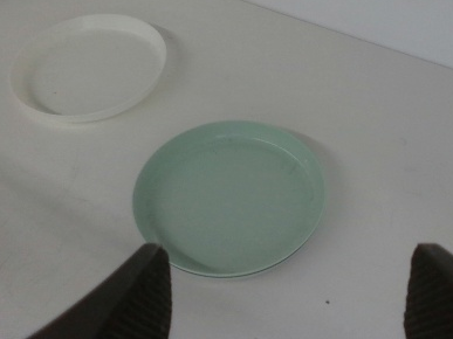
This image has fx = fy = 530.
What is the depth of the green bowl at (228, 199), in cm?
50.5
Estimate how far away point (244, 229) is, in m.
0.494
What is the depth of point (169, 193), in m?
0.526
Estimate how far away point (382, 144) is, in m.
0.557
